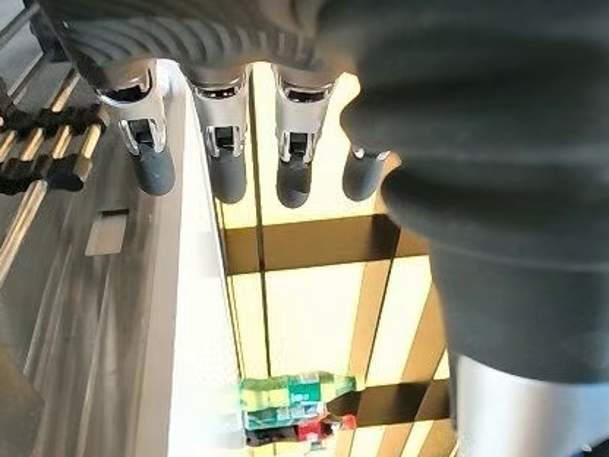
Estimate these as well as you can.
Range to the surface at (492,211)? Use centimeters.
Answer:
6.5
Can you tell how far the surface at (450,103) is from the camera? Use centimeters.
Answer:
6.3
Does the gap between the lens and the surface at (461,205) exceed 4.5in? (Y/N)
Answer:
N
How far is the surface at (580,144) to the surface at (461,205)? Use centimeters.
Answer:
1.5
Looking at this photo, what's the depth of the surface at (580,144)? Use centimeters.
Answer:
5.8
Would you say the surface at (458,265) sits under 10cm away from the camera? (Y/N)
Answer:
Y
